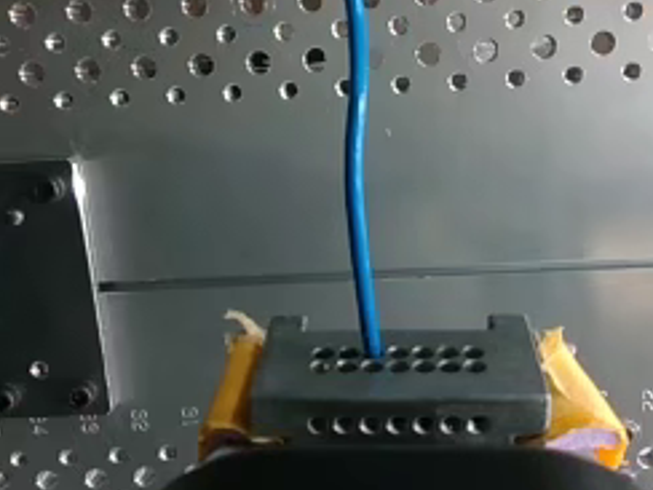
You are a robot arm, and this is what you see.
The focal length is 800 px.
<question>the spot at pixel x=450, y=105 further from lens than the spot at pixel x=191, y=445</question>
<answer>No.</answer>
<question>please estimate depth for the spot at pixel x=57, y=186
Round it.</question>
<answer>30 cm.</answer>
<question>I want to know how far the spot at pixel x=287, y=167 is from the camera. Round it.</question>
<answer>29 cm.</answer>
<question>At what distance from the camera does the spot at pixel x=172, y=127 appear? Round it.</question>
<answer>29 cm.</answer>
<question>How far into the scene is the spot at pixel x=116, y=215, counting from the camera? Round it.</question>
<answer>30 cm.</answer>
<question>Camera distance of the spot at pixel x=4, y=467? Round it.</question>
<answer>33 cm.</answer>
